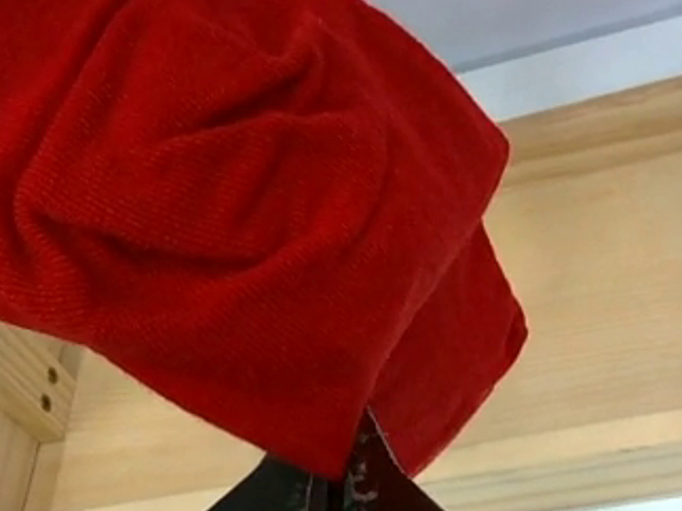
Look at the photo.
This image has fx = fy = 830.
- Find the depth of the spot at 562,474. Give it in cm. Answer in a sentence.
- The z-distance from the camera to the spot at 562,474 is 36.4 cm.
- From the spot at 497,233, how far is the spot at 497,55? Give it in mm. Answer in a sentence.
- In the real scene, the spot at 497,233 and the spot at 497,55 are separated by 207 mm, point to point.
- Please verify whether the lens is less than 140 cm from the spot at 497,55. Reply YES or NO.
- YES
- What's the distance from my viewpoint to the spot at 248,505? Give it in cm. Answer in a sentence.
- Relative to the camera, the spot at 248,505 sits at a depth of 9.3 cm.
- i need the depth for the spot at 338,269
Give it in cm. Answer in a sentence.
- The spot at 338,269 is at a depth of 10.6 cm.
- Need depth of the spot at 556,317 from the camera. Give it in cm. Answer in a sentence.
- The range from the camera to the spot at 556,317 is 46.4 cm.
